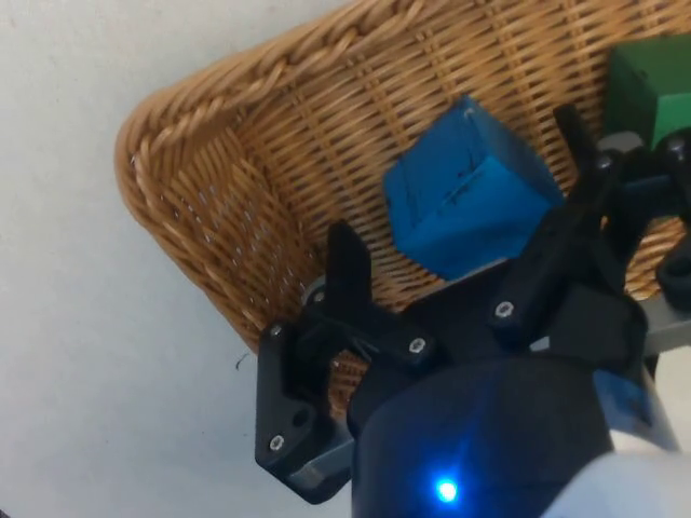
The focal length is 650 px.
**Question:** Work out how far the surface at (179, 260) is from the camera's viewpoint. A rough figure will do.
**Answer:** Maybe 10 in.

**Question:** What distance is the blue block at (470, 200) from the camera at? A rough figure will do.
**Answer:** Somewhere near 9 in.

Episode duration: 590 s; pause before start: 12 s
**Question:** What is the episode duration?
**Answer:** The episode duration is 590 s.

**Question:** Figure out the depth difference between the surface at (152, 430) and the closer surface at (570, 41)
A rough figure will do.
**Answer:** By about 7 in.

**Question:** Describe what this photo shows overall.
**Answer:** A black robotic gripper with a glowing blue light reaches over a woven basket. Inside the basket are a blue block and a green block. The basket rests on a pale, plain surface.

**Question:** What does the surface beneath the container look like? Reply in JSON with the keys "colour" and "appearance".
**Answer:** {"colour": "off-white", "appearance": "mostly plain, with a few small dark marks"}

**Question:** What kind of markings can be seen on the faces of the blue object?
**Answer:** It has dark, scuff-like marks on its faces.

